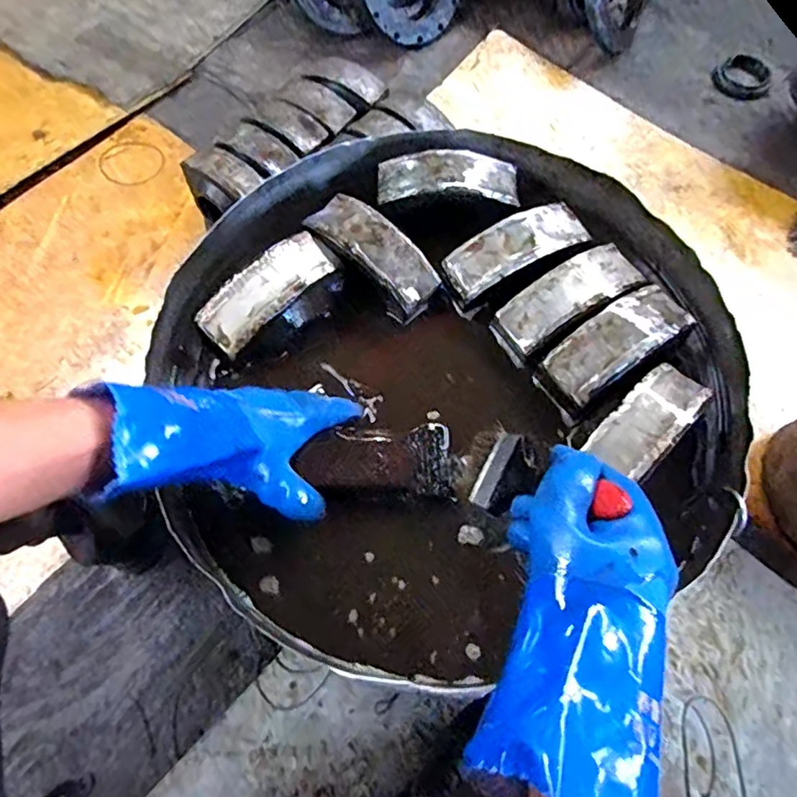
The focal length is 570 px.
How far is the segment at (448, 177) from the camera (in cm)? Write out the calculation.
Endpoints: (377, 176), (516, 179)
Actual size ≈ 15.8 cm
Size in the image = √((516 - 377)² + (179 - 176)²) = 139 px
Depth = focal length · actual size / size in the image = 570 · 15.8 / 139 = 64.8 cm
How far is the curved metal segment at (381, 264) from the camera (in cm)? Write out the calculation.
Endpoints: (327, 204), (429, 301)
Actual size ≈ 15.6 cm
Size in the image = √((429 - 327)² + (301 - 204)²) = 141 px
Depth = focal length · actual size / size in the image = 570 · 15.6 / 141 = 63.1 cm
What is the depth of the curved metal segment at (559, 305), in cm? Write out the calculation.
Endpoints: (498, 344), (625, 258)
Actual size ≈ 16.5 cm
Size in the image = √((625 - 498)² + (344 - 258)²) = 153 px
Depth = focal length · actual size / size in the image = 570 · 16.5 / 153 = 61.5 cm
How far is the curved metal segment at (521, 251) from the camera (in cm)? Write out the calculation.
Endpoints: (448, 283), (574, 215)
Actual size ≈ 16.0 cm
Size in the image = √((574 - 448)² + (283 - 215)²) = 143 px
Depth = focal length · actual size / size in the image = 570 · 16.0 / 143 = 63.8 cm
